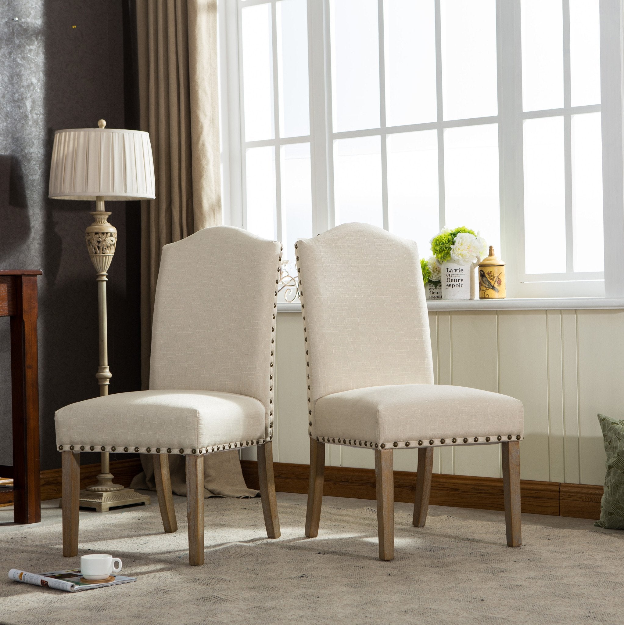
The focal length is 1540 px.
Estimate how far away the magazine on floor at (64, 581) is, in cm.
382.3
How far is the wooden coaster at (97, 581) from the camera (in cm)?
382.0
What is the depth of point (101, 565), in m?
3.799
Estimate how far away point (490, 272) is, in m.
5.593
